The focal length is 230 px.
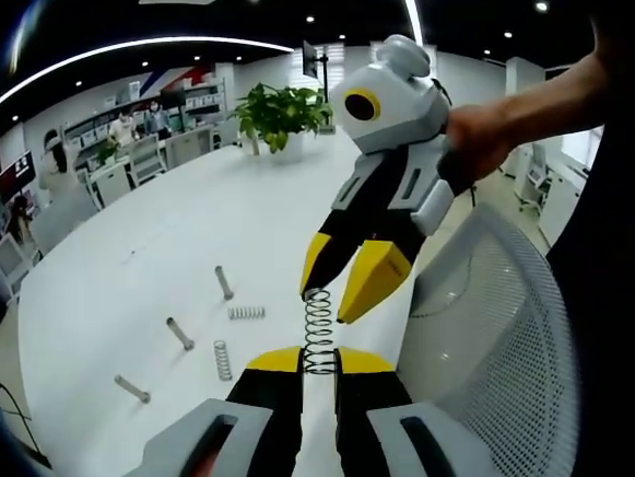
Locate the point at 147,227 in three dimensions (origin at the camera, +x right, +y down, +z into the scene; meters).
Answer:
(-0.488, -0.035, 0.529)

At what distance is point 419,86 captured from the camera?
11.9 cm

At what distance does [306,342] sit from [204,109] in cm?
674.7

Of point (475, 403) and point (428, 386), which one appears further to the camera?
point (428, 386)

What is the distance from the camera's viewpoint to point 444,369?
20.3cm

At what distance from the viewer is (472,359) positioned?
0.178 metres

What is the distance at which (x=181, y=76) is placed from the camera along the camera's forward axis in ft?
13.761

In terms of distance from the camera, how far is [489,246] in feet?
0.727

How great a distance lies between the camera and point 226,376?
219 mm

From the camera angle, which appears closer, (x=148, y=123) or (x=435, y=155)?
(x=435, y=155)

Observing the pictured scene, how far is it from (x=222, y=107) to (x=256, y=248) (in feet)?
22.541

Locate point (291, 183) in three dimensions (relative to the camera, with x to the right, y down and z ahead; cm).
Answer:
(-8.1, -17.0, 69.6)

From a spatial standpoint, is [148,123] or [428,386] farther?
[148,123]

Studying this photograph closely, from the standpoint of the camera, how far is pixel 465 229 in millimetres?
272

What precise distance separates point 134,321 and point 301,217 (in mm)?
403

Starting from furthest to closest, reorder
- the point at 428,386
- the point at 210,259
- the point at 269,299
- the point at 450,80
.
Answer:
the point at 450,80
the point at 210,259
the point at 269,299
the point at 428,386

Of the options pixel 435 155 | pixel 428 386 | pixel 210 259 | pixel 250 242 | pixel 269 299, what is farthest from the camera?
pixel 250 242

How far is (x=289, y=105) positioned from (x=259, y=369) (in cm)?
82.1

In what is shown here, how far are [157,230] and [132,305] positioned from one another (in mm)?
269

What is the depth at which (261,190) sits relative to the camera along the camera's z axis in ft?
2.149

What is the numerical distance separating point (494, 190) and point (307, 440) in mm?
3767

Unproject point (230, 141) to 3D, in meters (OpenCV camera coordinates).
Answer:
(-0.667, -0.735, 1.560)

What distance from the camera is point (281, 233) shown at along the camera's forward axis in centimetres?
46.5
